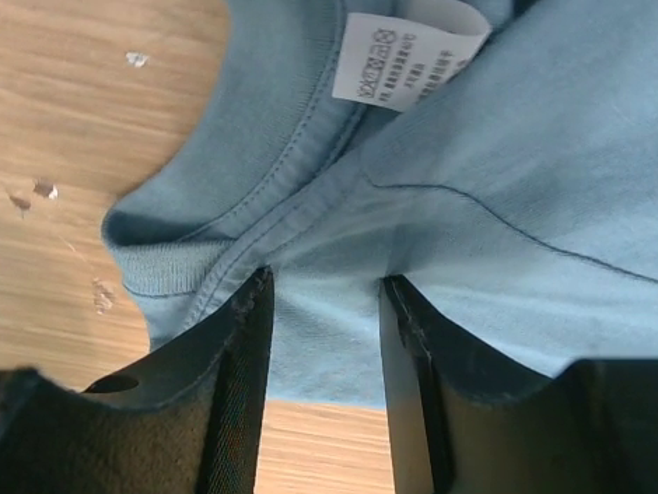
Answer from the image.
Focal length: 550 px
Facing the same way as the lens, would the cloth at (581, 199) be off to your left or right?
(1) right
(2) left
(1) right

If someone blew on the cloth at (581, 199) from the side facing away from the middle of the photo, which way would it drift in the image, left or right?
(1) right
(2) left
(2) left

